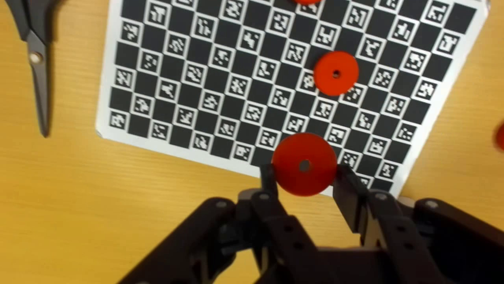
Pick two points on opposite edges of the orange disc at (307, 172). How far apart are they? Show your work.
Physical size ≈ 3.5 cm
Endpoints: (297, 133), (313, 194)
Size in pixels = √((313 - 297)² + (194 - 133)²) = 63 px
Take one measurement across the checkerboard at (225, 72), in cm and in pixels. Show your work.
Physical size ≈ 30.2 cm
Endpoints: (104, 59), (445, 98)
Size in pixels = √((445 - 104)² + (98 - 59)²) = 343 px
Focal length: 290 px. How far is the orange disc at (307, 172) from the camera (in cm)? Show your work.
Distance from the camera = focal length × physical size / size in pixels = 290 × 3.5 / 63 = 16.1 cm
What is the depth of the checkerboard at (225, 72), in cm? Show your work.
Distance from the camera = focal length × physical size / size in pixels = 290 × 30.2 / 343 = 25.5 cm
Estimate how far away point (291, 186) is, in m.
0.16
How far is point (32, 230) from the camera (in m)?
0.34
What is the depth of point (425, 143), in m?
0.29
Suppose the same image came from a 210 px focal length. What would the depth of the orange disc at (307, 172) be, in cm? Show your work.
Distance from the camera = focal length × physical size / size in pixels = 210 × 3.5 / 63 = 11.7 cm
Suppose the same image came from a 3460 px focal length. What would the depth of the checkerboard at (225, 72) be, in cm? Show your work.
Distance from the camera = focal length × physical size / size in pixels = 3460 × 30.2 / 343 = 304.6 cm
